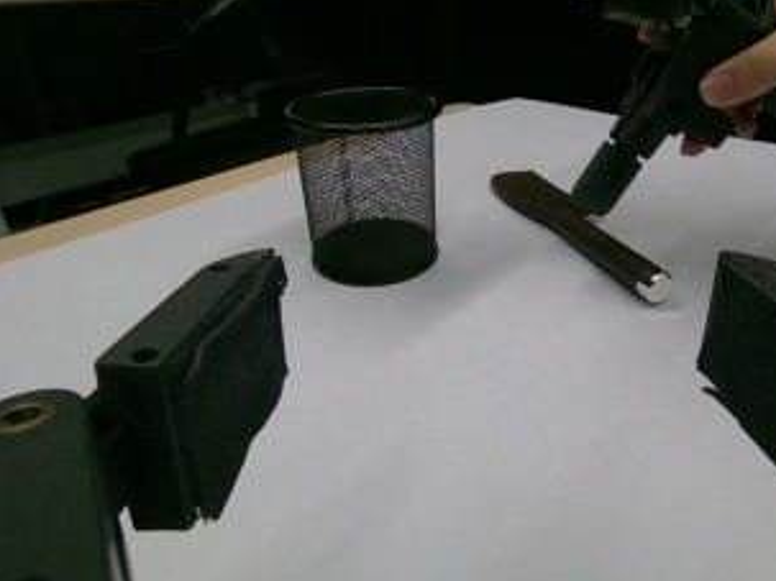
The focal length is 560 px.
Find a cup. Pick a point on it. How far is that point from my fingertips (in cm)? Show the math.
Where the fingertips would meet: pixel (504, 291), depth ≈ 11.2 cm
Cup: pixel (362, 126), depth ≈ 28.4 cm
Forward = object depth - fingertip depth = 28.4 - 11.2 = 17.2 cm
Right of the fingertips ≈ -5.7 cm
Down from the fingertips ≈ -8.1 cm
Straight-line distance = √(forward² + right² + down²) = √(17.2² + (-5.7)² + (-8.1)²) = 19.8 cm
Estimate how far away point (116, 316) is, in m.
0.315
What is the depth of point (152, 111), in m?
1.715
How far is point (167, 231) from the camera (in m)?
0.408
